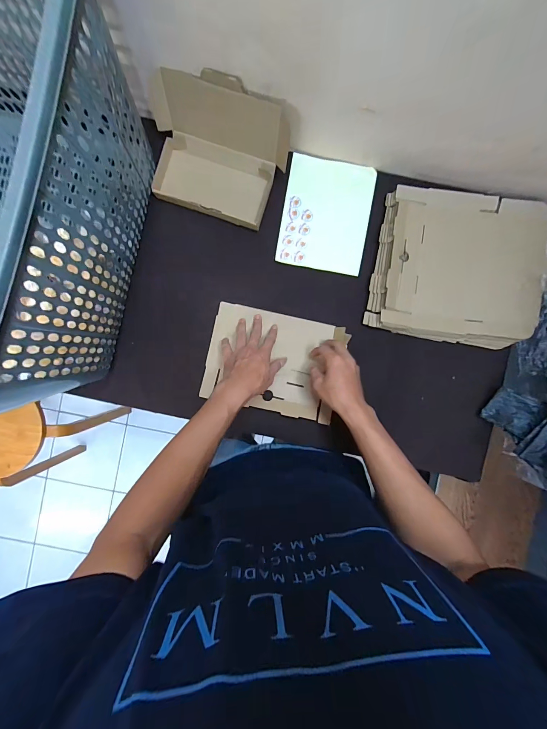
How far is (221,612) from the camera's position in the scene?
0.573 feet

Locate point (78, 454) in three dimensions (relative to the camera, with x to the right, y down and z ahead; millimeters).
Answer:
(-874, 405, 1360)

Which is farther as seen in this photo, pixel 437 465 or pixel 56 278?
pixel 437 465

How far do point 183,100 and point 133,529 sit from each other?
2.126 ft

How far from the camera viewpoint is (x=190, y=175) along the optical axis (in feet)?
1.914

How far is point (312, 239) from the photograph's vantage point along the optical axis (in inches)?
23.29

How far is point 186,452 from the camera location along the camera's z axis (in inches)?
15.55

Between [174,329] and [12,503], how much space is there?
1.447 meters

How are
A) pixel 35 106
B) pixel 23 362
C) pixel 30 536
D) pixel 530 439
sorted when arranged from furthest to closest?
1. pixel 30 536
2. pixel 530 439
3. pixel 23 362
4. pixel 35 106

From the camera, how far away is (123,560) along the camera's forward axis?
1.009 ft

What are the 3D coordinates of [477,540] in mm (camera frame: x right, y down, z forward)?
(609, 524, 906)

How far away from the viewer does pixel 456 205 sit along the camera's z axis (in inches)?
22.40

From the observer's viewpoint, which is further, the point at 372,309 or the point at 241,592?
the point at 372,309

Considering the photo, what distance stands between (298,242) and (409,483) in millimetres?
455

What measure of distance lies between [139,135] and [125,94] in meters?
0.059

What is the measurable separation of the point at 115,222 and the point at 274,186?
1.003 ft

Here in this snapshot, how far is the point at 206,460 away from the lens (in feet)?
1.336

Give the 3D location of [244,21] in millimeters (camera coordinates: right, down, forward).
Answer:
(-38, -453, 401)

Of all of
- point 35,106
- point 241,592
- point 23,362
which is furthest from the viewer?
point 23,362

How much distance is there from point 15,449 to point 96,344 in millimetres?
703

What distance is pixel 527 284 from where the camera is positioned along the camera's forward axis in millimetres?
559

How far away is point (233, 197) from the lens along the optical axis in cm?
57.8

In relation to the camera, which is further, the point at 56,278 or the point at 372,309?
the point at 372,309
